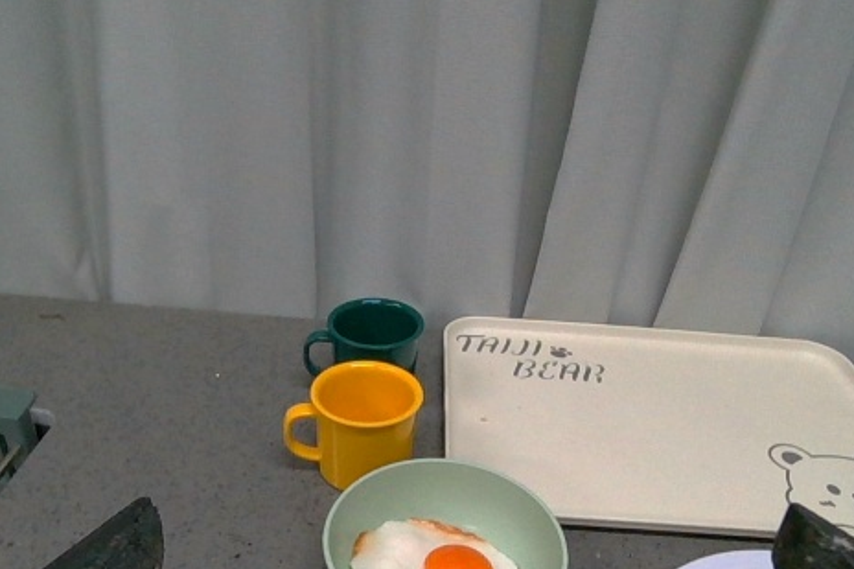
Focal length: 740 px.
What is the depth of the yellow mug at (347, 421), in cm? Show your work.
Physical size: about 10.3 cm
Edge pixels: (288, 450), (420, 388)
Size in the image = sqrt((420 - 288)^2 + (450 - 388)^2) = 146 px
Distance = focal length * physical size / size in the image = 740 * 10.3 / 146 = 52.2 cm
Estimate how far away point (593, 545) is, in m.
0.494
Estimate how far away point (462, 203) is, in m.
0.656
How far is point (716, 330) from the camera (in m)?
0.713
